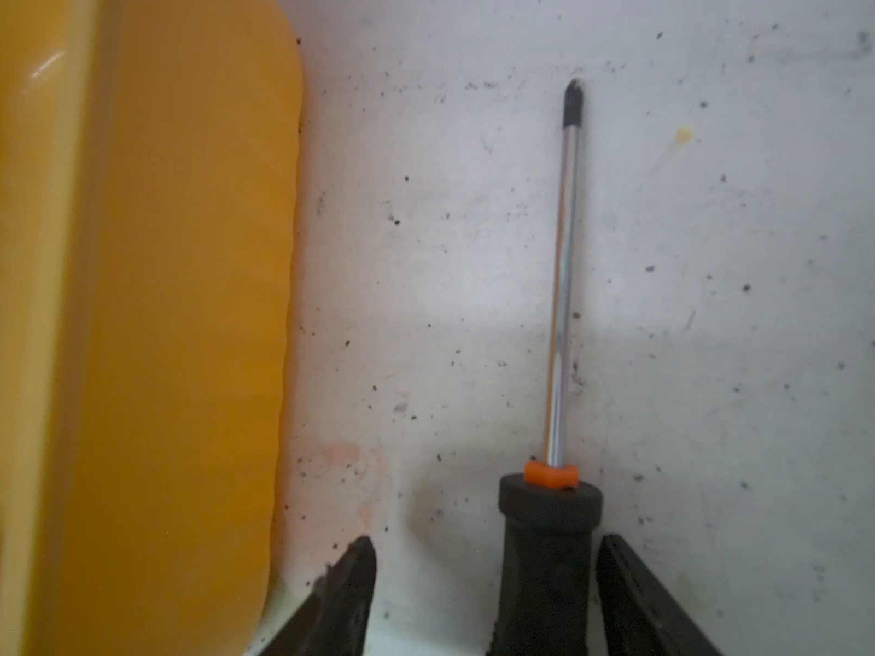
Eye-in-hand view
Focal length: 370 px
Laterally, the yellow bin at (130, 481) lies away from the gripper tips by 6.7 cm left.
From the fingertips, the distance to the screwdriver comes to 2.4 cm.
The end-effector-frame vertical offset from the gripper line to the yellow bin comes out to 3.5 cm up.
